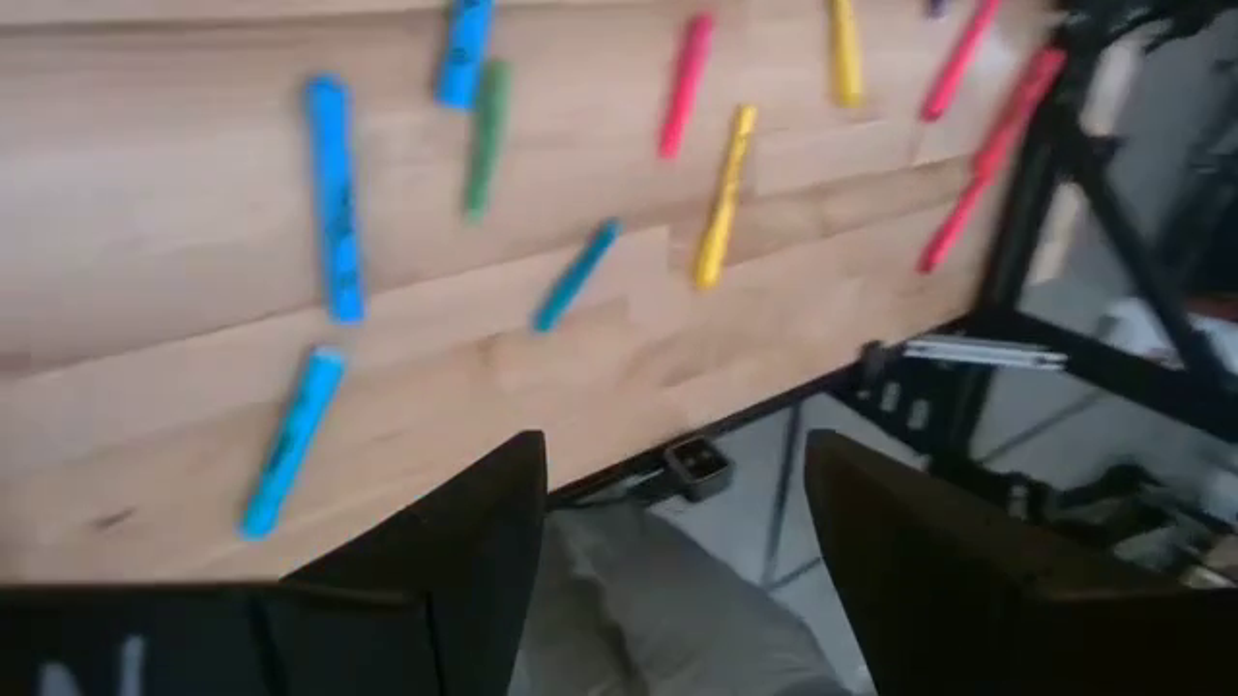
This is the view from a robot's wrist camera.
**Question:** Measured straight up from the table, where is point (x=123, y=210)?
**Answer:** 0.0 cm

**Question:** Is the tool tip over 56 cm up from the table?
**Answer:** no

